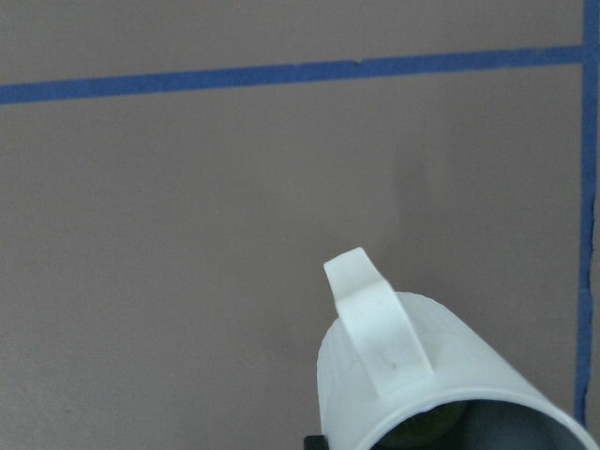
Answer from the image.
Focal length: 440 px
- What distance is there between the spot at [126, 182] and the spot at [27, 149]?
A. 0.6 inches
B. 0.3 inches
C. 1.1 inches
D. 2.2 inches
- D
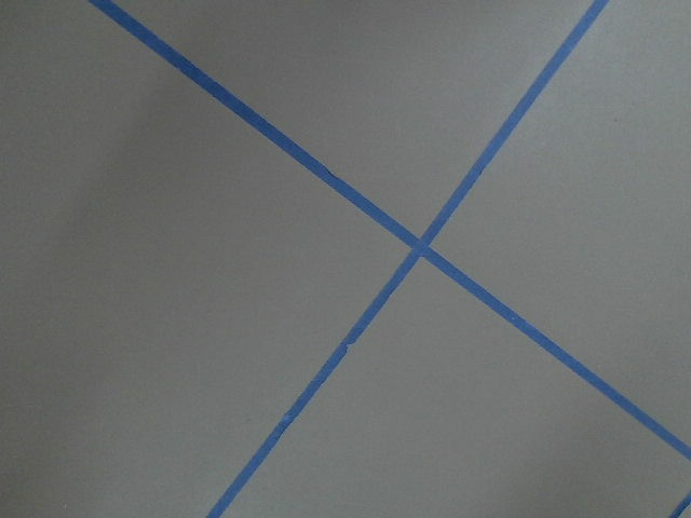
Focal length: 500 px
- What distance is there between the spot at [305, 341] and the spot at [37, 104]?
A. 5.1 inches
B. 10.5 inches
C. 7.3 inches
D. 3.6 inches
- B
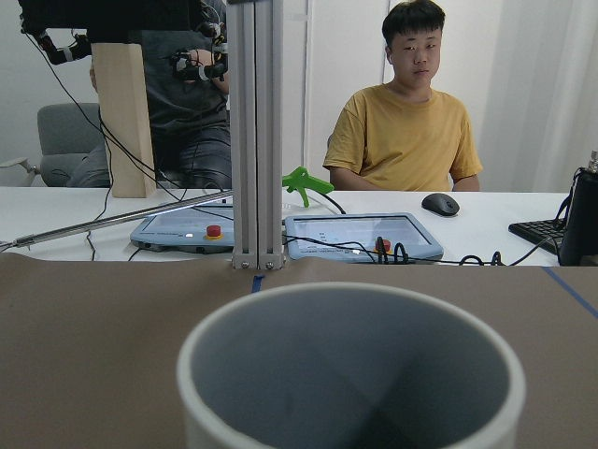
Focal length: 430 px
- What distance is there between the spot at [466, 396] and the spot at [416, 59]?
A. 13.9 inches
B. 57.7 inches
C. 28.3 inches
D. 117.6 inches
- B
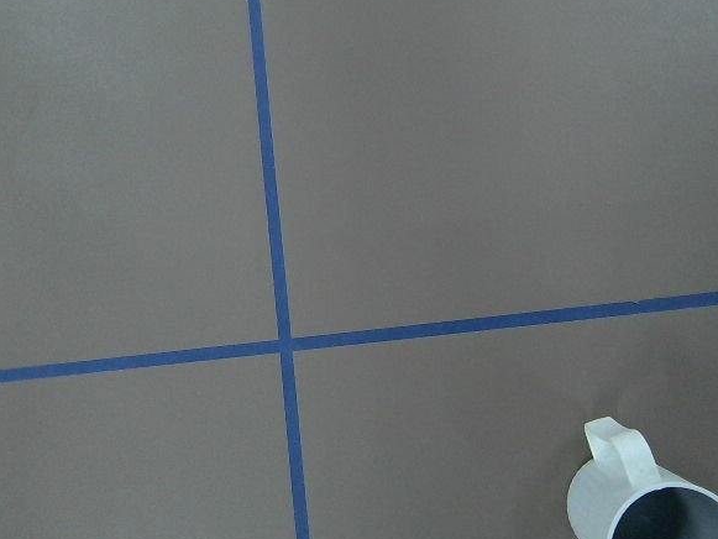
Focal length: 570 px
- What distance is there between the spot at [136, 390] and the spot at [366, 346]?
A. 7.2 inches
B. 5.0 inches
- A
